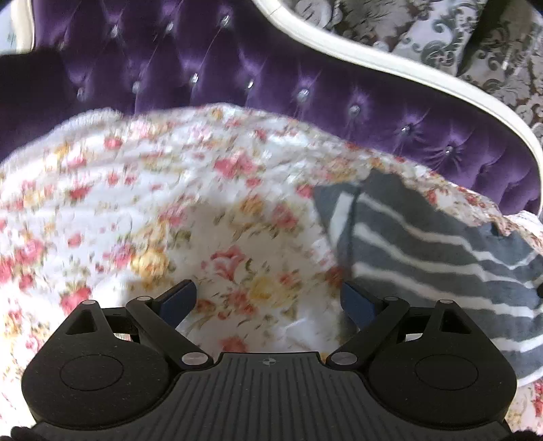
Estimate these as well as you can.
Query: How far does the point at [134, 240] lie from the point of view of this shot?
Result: It's roughly 0.153 m from the lens.
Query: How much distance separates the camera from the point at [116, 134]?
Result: About 0.248 m.
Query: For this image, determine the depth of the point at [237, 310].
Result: Estimated at 0.133 m.
